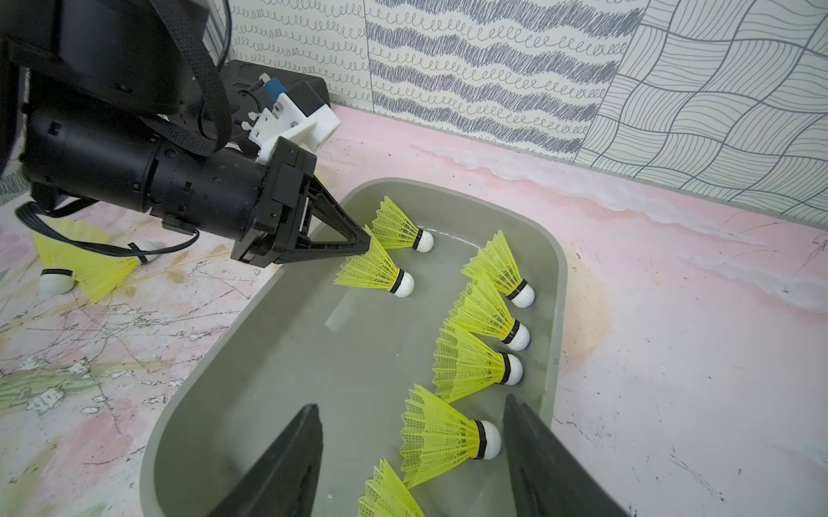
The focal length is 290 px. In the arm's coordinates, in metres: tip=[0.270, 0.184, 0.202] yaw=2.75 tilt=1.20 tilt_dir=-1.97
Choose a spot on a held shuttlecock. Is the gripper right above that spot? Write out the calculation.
Held shuttlecock: at (373, 271)
Going straight down, the gripper lands at: (409, 480)
Gap right in the picture ≈ -0.041 m
Gap up in the picture ≈ 0.169 m
Picture right, in the arm's axes = (cos(yaw), sin(yaw)) = (cos(2.75), sin(2.75)) = (-0.924, 0.382)
Picture up, in the arm's axes = (-sin(yaw), cos(yaw)) = (-0.382, -0.924)
Move = gap right * picture right + gap up * picture up = -0.041 * (-0.924, 0.382) + 0.169 * (-0.382, -0.924) = (-0.027, -0.172) m
Goal = tip + move = (0.270, 0.184) + (-0.027, -0.172) = (0.243, 0.012) m
Distance to move = sqrt((-0.027)^2 + (-0.172)^2) = 0.174 m
Lined up (within 0.02 m)? 0.174 >= 0.02, so no
